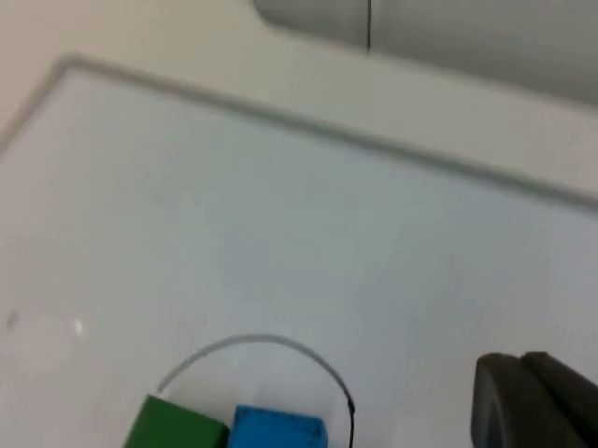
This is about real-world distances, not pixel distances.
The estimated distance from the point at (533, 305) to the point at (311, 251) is 0.157 m.
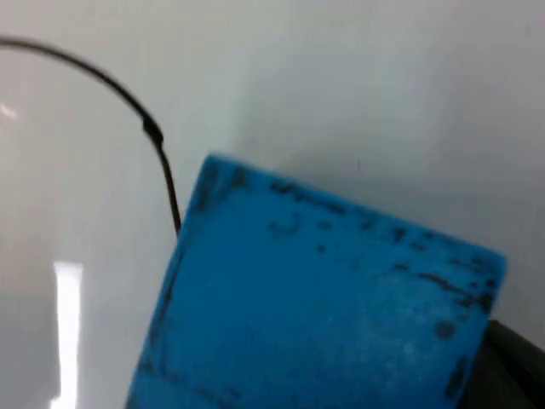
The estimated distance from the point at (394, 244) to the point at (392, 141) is 0.054 m.
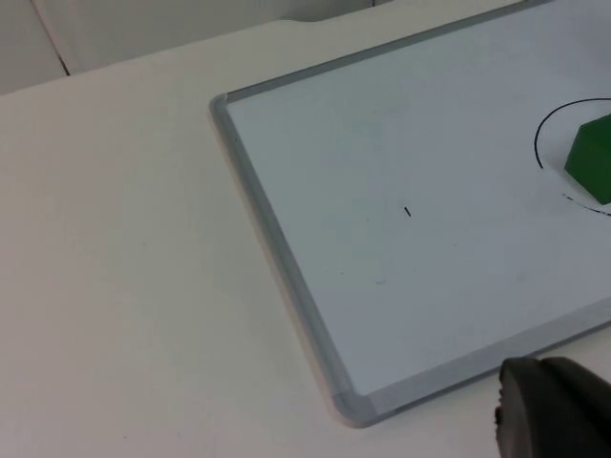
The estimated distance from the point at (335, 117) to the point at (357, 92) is 0.046 m.
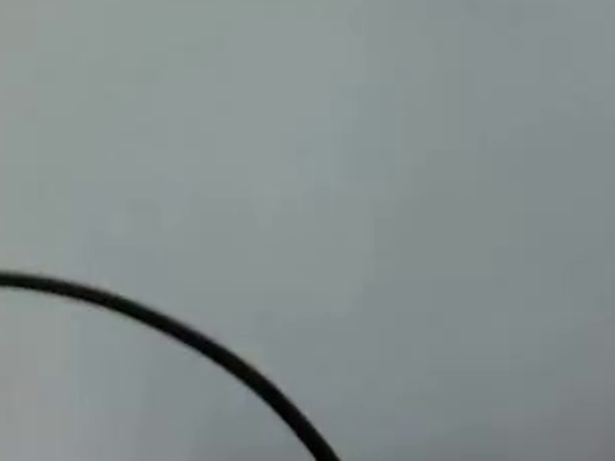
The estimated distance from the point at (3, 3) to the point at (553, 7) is 0.086 m.
